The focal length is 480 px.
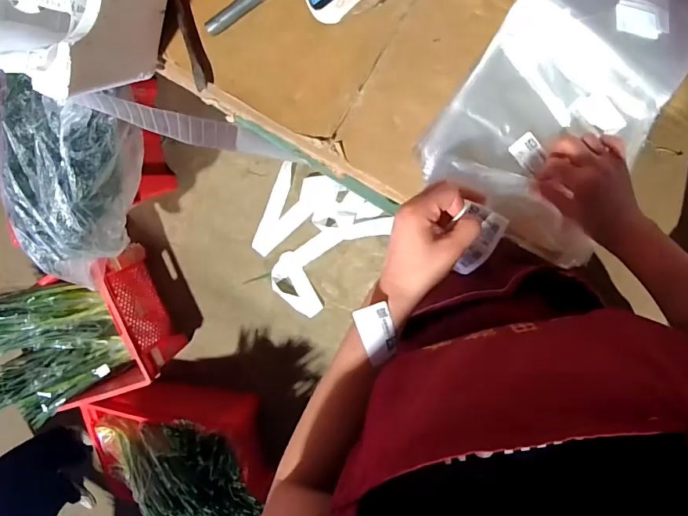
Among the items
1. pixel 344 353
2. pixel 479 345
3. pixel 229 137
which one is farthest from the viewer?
pixel 229 137

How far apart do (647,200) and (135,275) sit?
59.46 inches

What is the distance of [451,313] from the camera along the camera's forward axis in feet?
1.645

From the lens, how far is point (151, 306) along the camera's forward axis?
1.566 m

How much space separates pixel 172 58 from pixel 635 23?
548mm

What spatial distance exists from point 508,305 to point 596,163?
170 millimetres

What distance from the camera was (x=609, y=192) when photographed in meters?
0.405

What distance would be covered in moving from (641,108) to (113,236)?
43.78 inches

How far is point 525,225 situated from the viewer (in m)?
0.494

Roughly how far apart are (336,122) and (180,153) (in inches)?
45.54

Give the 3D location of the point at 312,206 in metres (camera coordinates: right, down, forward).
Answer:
(-0.096, -0.154, 1.461)

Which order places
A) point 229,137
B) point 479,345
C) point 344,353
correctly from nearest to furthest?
point 479,345
point 344,353
point 229,137

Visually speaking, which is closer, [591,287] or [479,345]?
[479,345]

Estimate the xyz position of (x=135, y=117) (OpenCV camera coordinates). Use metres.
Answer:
(-0.324, -0.196, 0.660)

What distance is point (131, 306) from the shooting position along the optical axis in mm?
1476

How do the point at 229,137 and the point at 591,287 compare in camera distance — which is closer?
the point at 591,287

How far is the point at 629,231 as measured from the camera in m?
0.398

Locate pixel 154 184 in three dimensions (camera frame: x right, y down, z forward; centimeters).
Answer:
(-60.9, -21.1, 143.8)

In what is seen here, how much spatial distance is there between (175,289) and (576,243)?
1.458 meters

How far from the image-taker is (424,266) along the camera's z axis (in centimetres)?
40.1

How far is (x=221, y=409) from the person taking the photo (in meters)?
1.419

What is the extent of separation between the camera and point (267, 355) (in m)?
1.647
